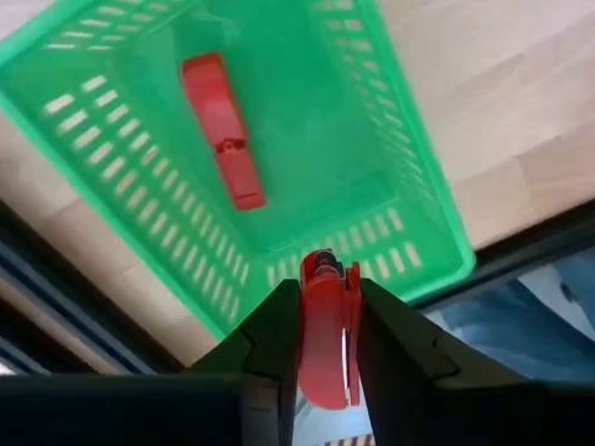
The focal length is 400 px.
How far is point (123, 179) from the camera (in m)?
0.163
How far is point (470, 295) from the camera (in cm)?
25.1
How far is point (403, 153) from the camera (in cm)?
16.4
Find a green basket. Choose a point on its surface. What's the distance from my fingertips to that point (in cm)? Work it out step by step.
Where the fingertips would meet: pixel (324, 297), depth ≈ 11.0 cm
Green basket: pixel (81, 78), depth ≈ 15.5 cm
Forward = object depth - fingertip depth = 15.5 - 11.0 = 4.5 cm
Right of the fingertips ≈ -9.0 cm
Down from the fingertips ≈ -7.7 cm
Total distance = √(forward² + right² + down²) = √(4.5² + (-9.0)² + (-7.7)²) = 12.7 cm
